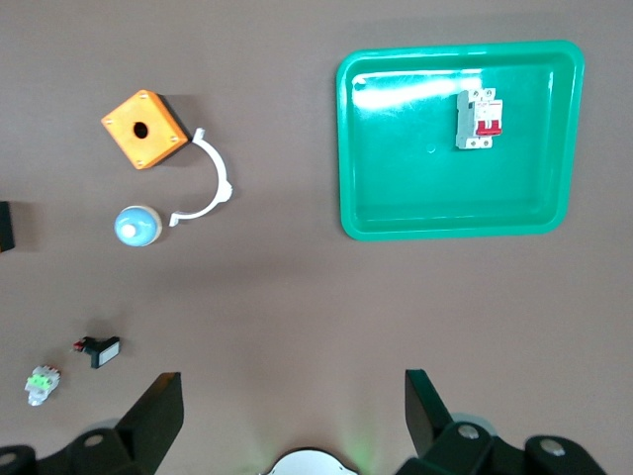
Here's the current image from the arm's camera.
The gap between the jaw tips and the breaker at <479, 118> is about 44.7 centimeters.
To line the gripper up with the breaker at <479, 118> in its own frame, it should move 22.0 centimeters right and 17.6 centimeters up.
